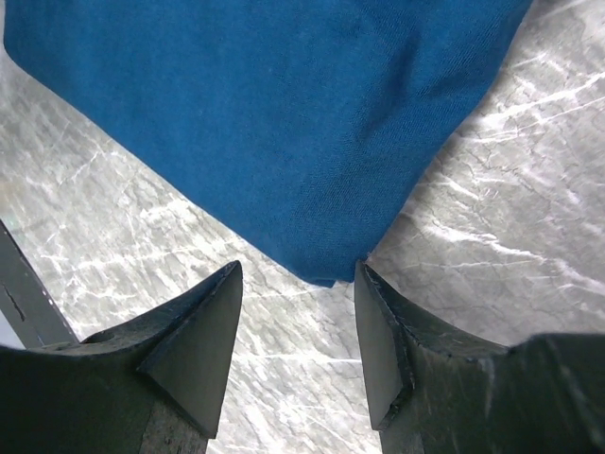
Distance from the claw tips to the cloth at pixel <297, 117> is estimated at 6.1 cm.
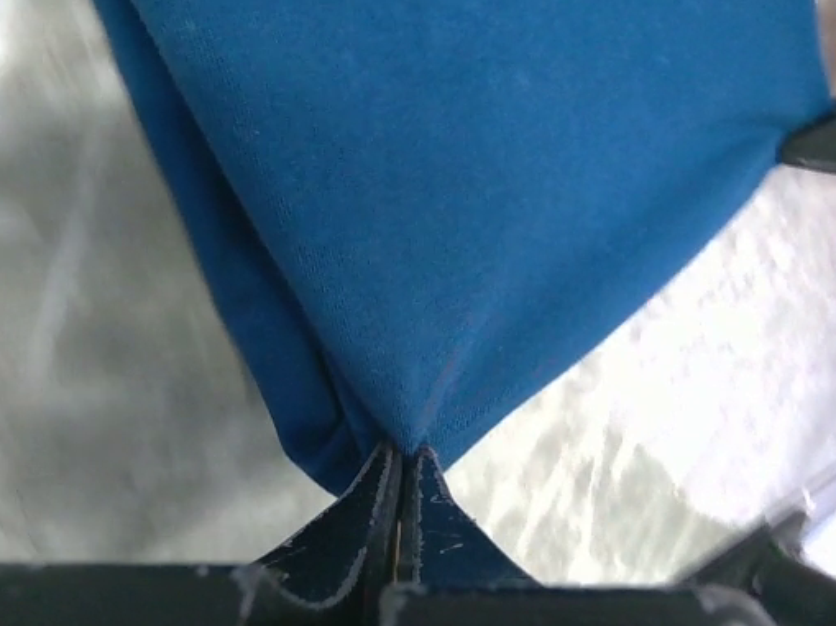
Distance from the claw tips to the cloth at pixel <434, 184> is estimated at 7.7 cm.
